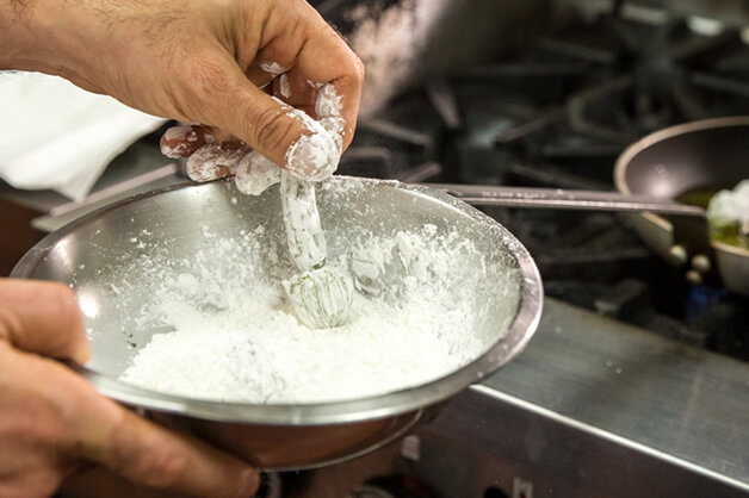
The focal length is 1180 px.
1. What's the biggest dimension of the bowl rim? (in m)
Approximately 0.239 metres.
2. Compute the real length of the pile of corn flour. (in m)
Around 0.203 metres long.
3. From the pan handle at column 608, row 203, how far is the bowl rim at column 326, row 408? (in m)
Roughly 0.292 metres in a straight line.
